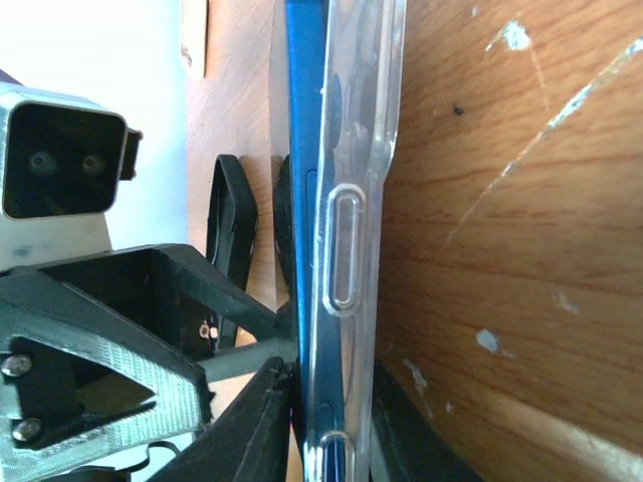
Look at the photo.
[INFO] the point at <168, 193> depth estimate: 63.8cm
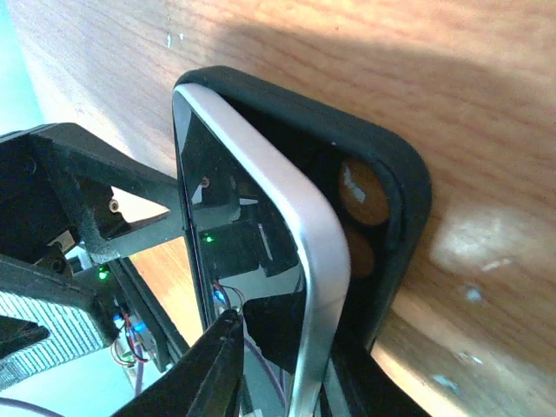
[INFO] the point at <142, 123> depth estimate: 17.0cm
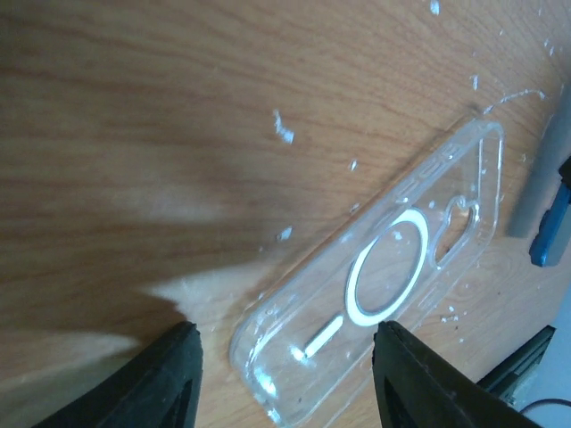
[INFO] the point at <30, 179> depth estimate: 6.1cm
